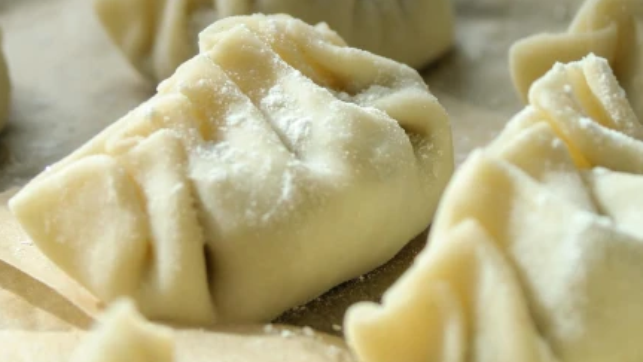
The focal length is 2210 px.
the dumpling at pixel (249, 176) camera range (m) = 0.469
